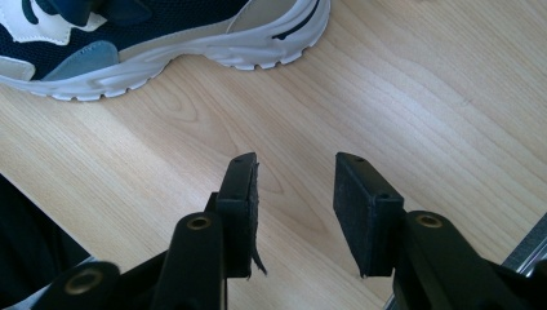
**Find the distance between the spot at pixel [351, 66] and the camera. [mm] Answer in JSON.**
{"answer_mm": 192}

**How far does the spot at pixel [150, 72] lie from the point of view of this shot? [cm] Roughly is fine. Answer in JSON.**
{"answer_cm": 19}

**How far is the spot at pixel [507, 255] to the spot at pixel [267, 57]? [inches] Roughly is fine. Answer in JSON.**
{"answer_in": 8}

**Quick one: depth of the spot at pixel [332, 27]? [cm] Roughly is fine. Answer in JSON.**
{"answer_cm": 19}

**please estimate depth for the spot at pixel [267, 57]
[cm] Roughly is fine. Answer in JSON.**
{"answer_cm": 18}

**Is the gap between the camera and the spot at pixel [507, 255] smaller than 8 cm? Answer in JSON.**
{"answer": false}

